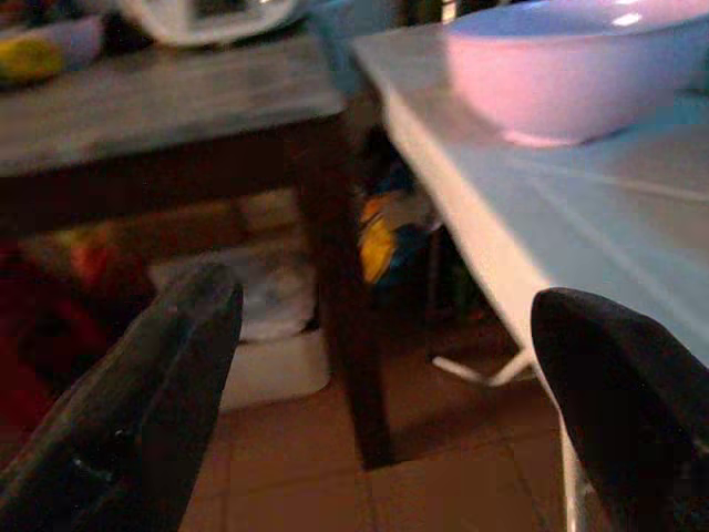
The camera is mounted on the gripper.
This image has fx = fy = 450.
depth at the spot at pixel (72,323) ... 93.6 centimeters
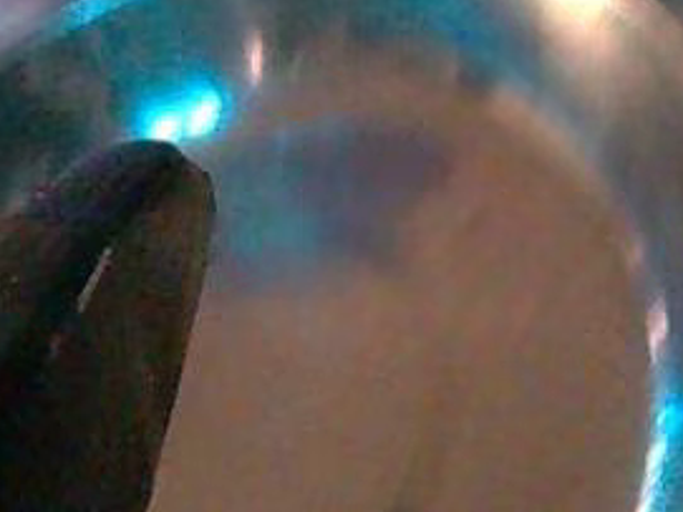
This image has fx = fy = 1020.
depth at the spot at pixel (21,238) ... 7.8 centimeters
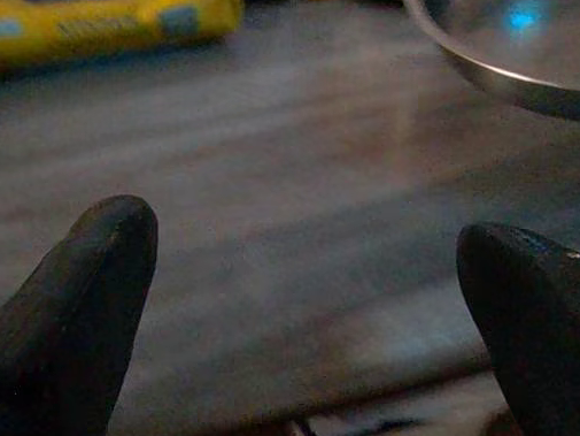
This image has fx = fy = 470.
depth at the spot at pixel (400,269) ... 17.6 centimeters
